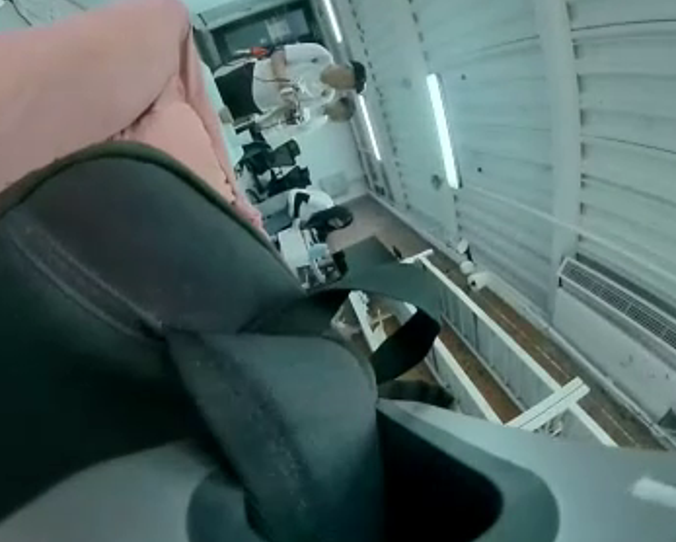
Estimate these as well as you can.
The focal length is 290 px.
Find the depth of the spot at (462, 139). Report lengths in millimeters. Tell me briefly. The depth of the spot at (462, 139) is 3170 millimeters.
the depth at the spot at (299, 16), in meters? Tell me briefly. The spot at (299, 16) lies at roughly 4.741 meters from the camera.
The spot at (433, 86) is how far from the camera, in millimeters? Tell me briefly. Along the camera's viewing axis, the spot at (433, 86) is 2553 millimeters out.
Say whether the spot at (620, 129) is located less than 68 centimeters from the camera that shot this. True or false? false
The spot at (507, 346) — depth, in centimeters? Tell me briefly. From the viewpoint of this photo, the spot at (507, 346) is 187.3 centimeters away.
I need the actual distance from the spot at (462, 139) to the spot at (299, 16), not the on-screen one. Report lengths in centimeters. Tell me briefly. The spot at (462, 139) and the spot at (299, 16) sit about 449.2 centimeters from each other.
